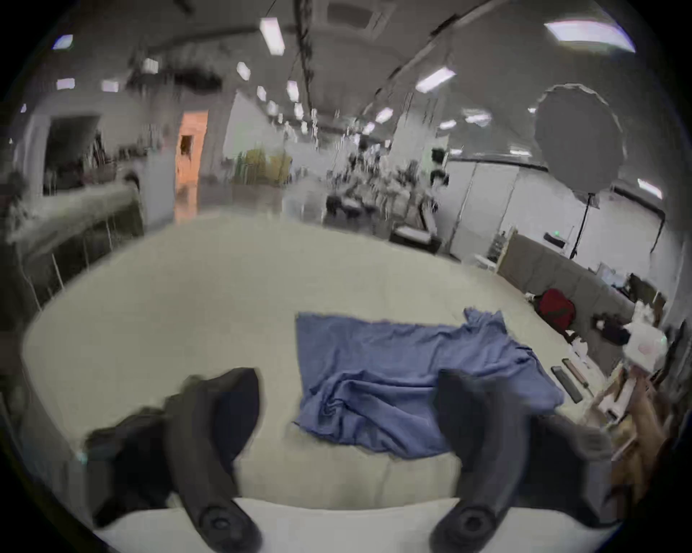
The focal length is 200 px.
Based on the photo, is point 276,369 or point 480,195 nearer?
point 276,369

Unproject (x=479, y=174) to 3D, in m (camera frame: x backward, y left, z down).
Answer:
(-2.712, -2.248, -1.735)

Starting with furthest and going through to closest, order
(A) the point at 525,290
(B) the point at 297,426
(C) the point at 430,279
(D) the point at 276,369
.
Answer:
(A) the point at 525,290 → (C) the point at 430,279 → (D) the point at 276,369 → (B) the point at 297,426

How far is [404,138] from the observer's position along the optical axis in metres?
4.861

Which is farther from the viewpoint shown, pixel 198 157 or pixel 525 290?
pixel 198 157

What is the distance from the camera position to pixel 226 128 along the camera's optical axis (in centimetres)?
447.6

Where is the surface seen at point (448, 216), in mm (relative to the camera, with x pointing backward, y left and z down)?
(-3539, -1968, -1166)

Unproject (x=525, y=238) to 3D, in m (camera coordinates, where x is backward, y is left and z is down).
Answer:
(-1.041, -1.232, -0.269)

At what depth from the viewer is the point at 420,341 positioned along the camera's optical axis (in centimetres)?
41.5

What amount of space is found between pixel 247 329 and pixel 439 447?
37.1 centimetres

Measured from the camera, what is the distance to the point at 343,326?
16.32 inches

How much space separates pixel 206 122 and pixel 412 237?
707.9 cm

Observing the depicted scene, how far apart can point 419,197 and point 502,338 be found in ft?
8.144

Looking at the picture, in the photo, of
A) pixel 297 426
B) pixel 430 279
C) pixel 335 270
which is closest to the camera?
pixel 297 426

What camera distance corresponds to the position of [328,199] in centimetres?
372.4

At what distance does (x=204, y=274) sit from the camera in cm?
44.9

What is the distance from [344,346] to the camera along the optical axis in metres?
0.363

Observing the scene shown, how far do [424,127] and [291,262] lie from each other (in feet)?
20.848

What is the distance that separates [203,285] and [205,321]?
133 mm

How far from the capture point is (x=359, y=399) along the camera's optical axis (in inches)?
10.41

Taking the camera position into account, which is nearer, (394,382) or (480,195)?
(394,382)

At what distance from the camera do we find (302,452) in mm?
183

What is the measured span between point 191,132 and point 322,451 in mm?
8138
